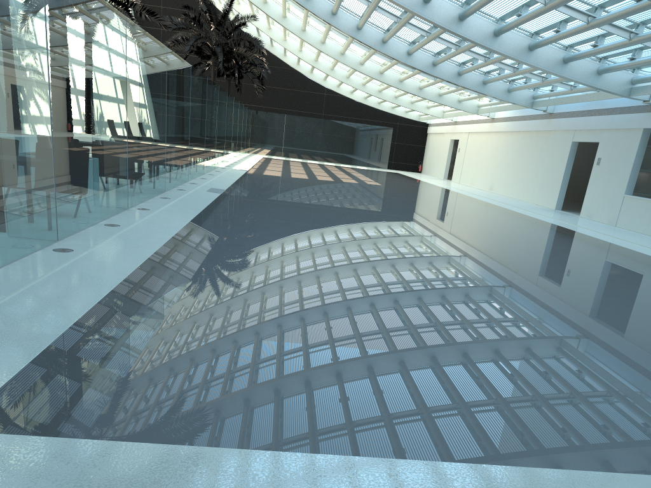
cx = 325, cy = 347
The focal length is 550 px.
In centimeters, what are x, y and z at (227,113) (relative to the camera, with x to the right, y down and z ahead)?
(-383, -917, 2173)

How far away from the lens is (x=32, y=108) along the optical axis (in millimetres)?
5145

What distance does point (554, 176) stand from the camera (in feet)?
64.3

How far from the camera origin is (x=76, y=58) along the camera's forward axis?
6.09 m

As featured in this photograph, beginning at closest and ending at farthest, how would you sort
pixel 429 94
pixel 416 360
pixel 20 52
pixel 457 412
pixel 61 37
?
pixel 457 412 → pixel 416 360 → pixel 20 52 → pixel 61 37 → pixel 429 94

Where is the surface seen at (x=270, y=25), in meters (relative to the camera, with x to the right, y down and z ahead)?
(-2.81, -16.44, 28.29)

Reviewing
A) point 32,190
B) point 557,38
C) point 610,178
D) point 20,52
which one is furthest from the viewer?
point 610,178

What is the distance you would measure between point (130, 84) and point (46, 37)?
301 cm

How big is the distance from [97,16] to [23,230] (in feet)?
10.6

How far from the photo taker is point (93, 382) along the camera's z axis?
3.05 meters

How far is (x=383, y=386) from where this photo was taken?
11.4ft

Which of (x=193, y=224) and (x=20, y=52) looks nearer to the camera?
(x=20, y=52)

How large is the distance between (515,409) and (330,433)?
4.09 feet

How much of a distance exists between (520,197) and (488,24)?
9786 millimetres

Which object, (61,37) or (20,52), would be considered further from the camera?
(61,37)

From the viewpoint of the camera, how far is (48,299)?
4.24 metres

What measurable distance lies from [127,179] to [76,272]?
3993 mm

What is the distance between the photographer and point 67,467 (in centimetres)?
228

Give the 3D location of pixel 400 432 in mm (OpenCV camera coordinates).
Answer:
(397, 450, 2919)

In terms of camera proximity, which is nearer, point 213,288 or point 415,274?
point 213,288

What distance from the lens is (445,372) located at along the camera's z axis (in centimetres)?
380

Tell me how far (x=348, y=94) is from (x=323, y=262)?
109 ft

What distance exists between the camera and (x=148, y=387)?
121 inches
